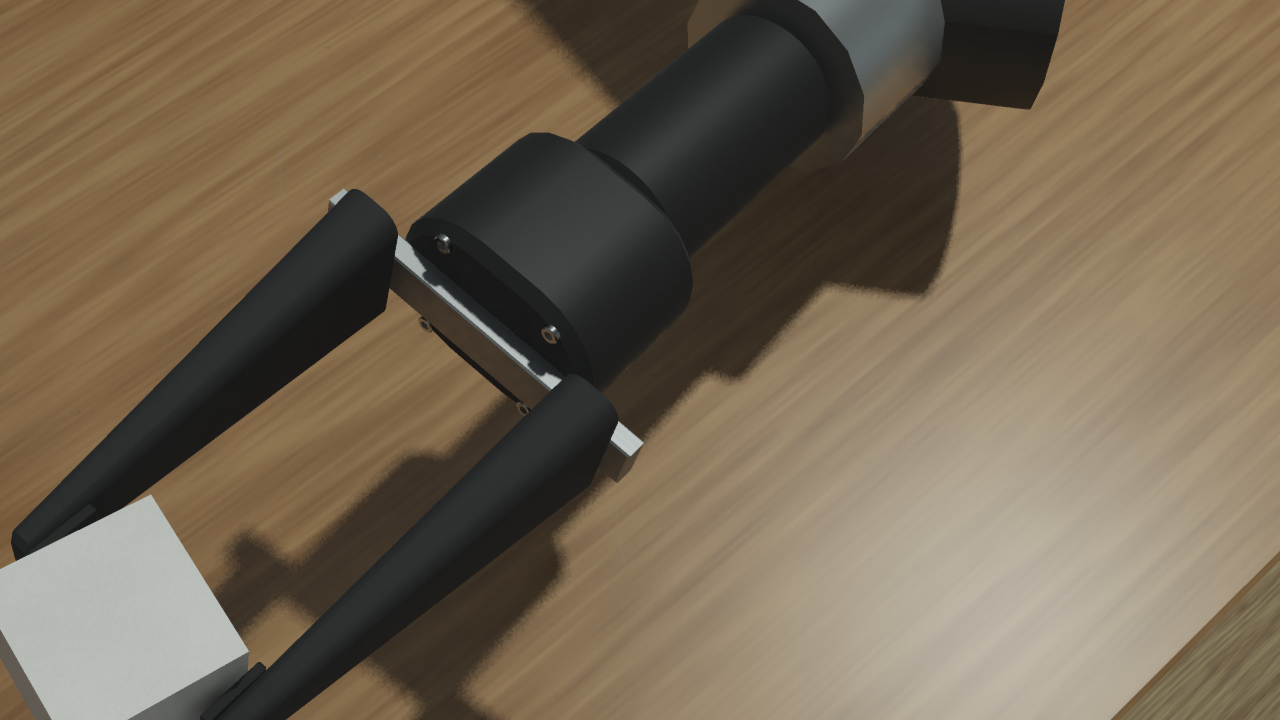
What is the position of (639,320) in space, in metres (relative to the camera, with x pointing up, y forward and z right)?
(0.010, 0.388, 0.000)

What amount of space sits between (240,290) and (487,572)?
5.14 inches

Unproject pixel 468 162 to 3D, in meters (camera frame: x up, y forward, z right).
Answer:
(0.068, 0.557, -0.059)

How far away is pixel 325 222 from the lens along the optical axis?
1.228 feet

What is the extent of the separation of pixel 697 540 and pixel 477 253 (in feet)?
0.496

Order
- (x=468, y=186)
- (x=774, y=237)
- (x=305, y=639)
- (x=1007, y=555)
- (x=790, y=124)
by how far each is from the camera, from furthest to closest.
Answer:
(x=774, y=237) → (x=1007, y=555) → (x=790, y=124) → (x=468, y=186) → (x=305, y=639)

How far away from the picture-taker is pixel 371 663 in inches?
18.58

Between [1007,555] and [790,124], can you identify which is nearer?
[790,124]

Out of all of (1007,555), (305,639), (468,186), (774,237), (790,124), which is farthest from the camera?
(774,237)

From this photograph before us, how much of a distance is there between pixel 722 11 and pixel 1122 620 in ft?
0.708

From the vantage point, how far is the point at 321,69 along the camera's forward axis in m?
0.575

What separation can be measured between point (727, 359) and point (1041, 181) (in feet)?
0.431

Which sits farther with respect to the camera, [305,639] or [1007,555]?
[1007,555]

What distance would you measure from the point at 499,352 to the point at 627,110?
7.7 centimetres

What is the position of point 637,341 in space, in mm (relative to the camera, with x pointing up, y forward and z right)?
(5, 392, -1)

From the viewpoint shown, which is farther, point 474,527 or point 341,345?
point 341,345

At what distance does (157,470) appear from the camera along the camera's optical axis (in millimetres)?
359

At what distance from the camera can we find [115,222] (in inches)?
21.38

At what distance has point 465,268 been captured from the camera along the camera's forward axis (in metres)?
0.382

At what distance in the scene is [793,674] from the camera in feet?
1.549

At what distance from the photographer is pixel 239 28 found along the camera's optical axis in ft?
1.914

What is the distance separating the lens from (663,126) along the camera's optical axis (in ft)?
1.344

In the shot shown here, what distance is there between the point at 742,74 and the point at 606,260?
7.6 centimetres
